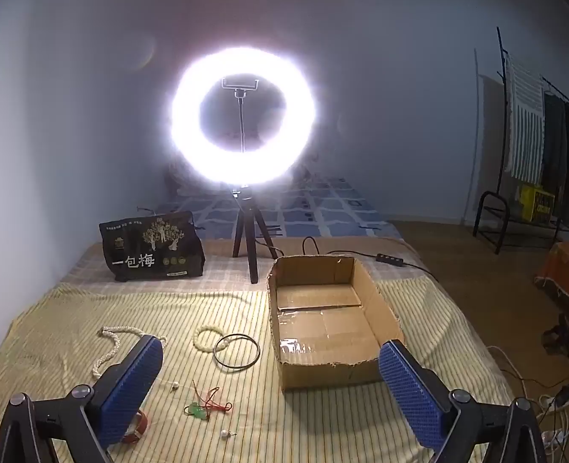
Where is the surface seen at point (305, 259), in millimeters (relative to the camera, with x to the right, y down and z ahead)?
(41, 55, 505)

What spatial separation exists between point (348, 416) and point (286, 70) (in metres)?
0.560

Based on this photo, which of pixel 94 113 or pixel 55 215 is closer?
pixel 55 215

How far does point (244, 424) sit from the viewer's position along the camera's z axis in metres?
0.245

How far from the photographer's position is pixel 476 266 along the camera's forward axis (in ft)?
4.144

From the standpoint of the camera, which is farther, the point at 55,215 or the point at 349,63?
the point at 349,63

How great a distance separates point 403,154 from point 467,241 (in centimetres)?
79.5

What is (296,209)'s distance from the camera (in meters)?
1.056

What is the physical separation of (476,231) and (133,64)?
7.946 feet

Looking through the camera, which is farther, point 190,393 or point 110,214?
point 110,214

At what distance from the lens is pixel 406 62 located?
1.449 metres

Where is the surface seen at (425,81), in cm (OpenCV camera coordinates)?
(104.7, -113.6, 149.5)

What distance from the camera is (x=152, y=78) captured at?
1.008 meters

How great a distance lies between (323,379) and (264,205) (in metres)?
0.892

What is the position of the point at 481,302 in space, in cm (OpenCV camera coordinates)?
(95.5, 30.4, 95.9)

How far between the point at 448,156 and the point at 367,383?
6.601 ft

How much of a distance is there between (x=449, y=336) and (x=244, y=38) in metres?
1.874

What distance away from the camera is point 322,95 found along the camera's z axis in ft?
5.196

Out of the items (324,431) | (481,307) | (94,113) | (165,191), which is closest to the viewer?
(324,431)

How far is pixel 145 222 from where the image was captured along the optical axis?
1.670 feet

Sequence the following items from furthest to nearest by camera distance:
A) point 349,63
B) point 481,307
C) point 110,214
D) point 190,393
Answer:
point 349,63, point 481,307, point 110,214, point 190,393

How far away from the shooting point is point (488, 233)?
1.693 meters

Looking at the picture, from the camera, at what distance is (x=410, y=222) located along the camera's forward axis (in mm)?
1892
